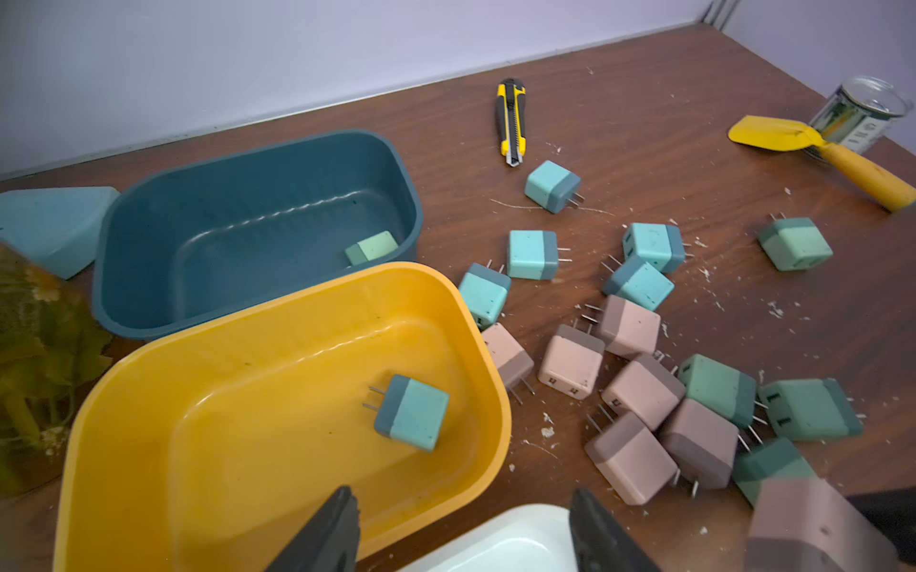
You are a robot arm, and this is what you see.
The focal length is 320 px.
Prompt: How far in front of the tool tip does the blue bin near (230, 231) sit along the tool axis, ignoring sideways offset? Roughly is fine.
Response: 11 in

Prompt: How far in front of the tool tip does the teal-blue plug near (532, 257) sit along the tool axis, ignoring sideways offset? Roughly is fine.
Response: 9 in

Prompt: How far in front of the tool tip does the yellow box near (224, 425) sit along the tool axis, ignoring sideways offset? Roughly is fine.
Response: 5 in

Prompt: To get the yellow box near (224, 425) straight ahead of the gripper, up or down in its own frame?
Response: down

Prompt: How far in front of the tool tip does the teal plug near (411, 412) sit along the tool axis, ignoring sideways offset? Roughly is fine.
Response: 4 in

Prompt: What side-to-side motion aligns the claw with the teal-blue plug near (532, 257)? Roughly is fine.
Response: 3 in to the right

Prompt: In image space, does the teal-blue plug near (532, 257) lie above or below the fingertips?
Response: above

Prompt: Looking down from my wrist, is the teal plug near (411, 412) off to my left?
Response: yes

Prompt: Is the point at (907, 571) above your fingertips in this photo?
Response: no

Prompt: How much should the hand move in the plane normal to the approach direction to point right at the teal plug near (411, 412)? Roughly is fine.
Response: 1 in to the left; 3 in down

